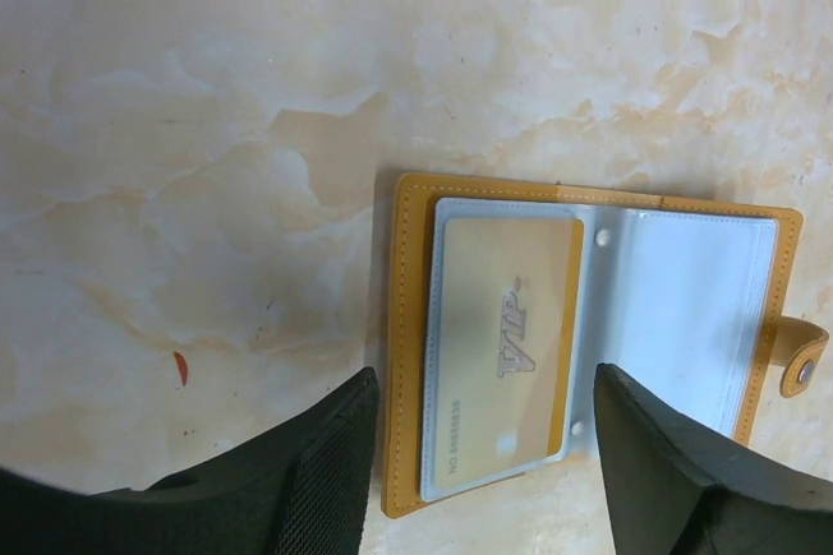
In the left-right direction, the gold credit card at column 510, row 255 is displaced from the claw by 0.6 centimeters to the right.
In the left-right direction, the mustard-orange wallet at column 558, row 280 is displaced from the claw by 2.3 centimeters to the right.
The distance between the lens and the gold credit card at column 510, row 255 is 17.3 centimeters.
